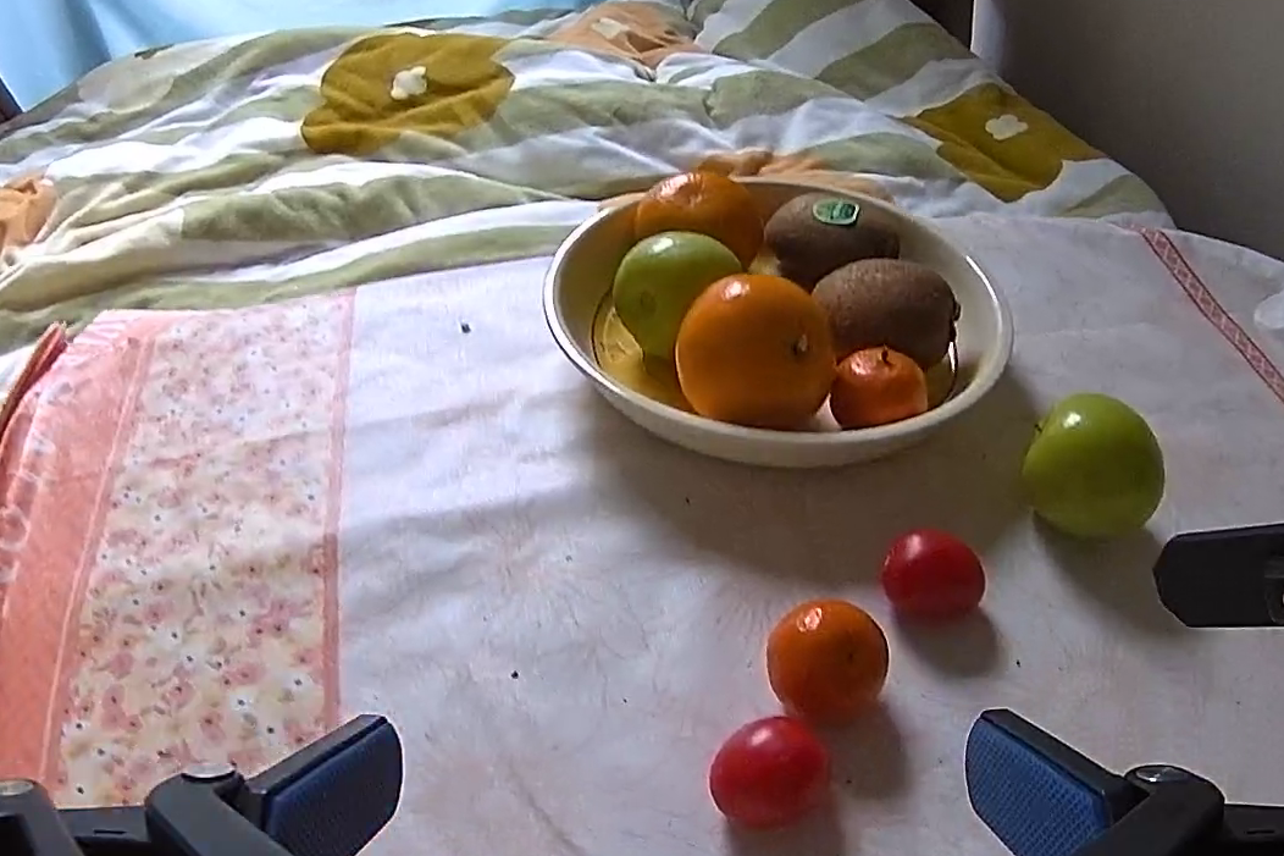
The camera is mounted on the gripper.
From this photo, how wide is the tomato near (x=769, y=774)?
roughly 3.3 cm

